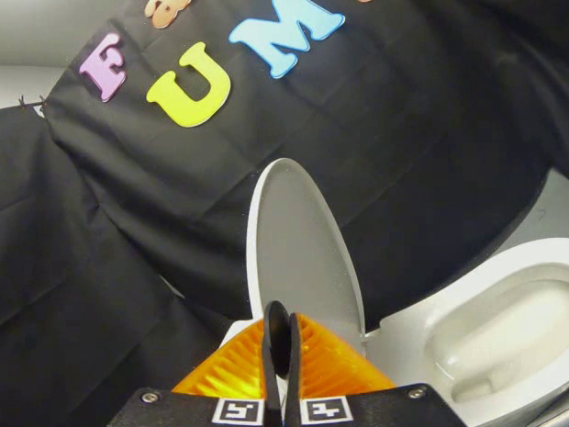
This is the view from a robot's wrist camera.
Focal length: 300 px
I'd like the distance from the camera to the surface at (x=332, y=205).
40.1 inches
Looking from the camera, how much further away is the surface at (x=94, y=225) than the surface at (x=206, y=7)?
7.6 inches
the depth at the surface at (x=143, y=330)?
37.1 inches
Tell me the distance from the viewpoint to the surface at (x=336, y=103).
36.0 inches
